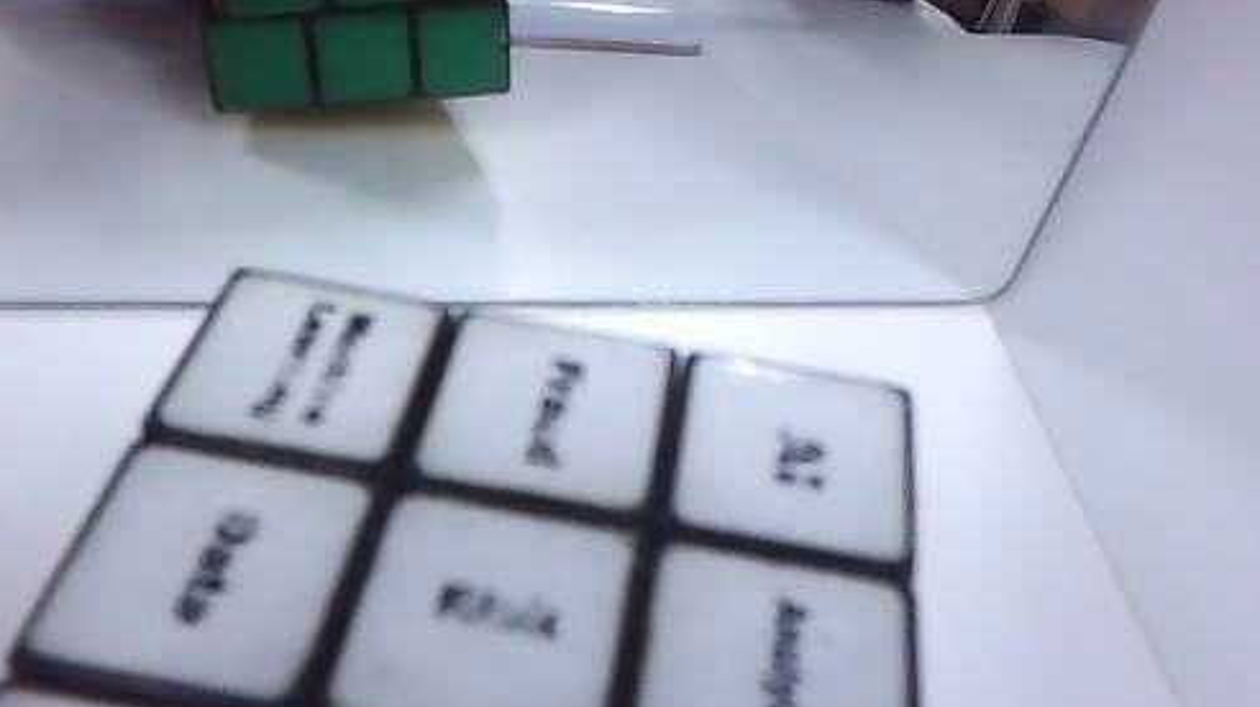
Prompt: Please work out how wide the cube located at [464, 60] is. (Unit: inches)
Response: 0.6in

